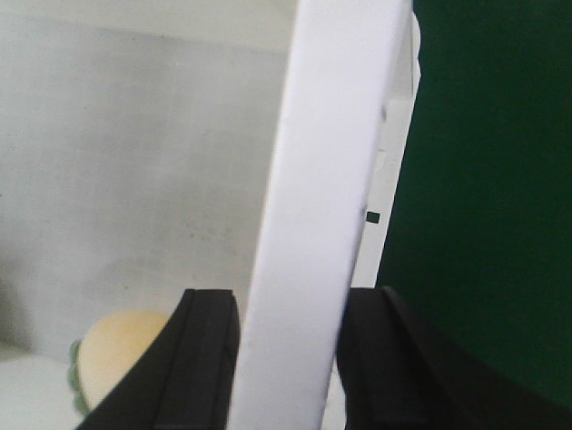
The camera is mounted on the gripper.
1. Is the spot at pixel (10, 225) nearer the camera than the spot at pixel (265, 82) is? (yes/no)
no
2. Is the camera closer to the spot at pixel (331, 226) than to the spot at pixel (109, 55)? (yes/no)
yes
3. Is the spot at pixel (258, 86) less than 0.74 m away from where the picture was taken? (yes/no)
yes
